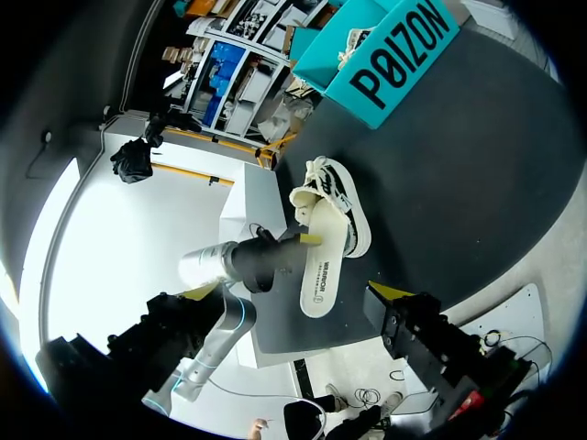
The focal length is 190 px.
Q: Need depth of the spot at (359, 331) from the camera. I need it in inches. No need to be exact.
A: The spot at (359, 331) sits about 13 inches away.
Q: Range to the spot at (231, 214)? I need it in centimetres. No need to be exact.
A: Maybe 93 centimetres.
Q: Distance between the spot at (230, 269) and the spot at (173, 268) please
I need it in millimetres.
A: About 1410 millimetres, straight-line.
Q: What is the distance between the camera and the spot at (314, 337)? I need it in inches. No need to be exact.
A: Roughly 17 inches.
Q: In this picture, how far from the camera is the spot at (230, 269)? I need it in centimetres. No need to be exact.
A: The spot at (230, 269) sits about 39 centimetres away.
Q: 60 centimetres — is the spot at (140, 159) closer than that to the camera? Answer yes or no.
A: no
